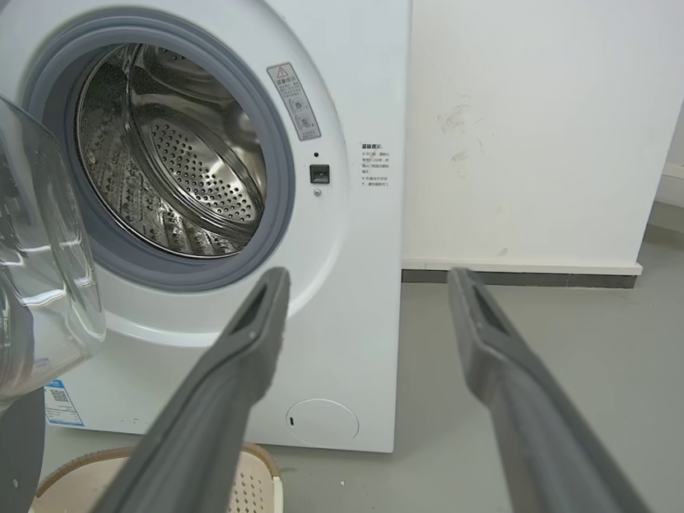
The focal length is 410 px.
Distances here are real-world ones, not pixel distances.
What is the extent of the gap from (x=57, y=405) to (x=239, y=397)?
79.3 cm

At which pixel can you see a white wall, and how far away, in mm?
[555, 112], 927 mm

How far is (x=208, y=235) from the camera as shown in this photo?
87.3 cm

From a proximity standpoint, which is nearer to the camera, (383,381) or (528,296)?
(383,381)

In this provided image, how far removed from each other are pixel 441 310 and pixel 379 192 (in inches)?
26.47

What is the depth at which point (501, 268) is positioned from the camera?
1106mm

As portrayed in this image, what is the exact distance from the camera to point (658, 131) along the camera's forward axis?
91.5 centimetres

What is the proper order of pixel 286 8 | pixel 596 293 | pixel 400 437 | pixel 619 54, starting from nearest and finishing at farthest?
1. pixel 286 8
2. pixel 400 437
3. pixel 619 54
4. pixel 596 293

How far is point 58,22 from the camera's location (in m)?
0.44

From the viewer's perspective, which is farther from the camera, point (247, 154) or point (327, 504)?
point (247, 154)

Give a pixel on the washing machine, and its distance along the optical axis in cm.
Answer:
(349, 72), 40.3 cm

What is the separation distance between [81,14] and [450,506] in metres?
0.78

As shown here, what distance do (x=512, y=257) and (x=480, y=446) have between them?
0.57 metres

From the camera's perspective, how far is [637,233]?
102.1 centimetres

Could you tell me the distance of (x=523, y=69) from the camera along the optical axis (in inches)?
35.36

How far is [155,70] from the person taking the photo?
809 millimetres

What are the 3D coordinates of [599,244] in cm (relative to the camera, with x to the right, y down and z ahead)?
(68.1, -3.1, 104.5)

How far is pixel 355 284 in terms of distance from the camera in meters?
0.51

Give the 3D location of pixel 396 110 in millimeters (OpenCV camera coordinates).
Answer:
(54, -148, 412)
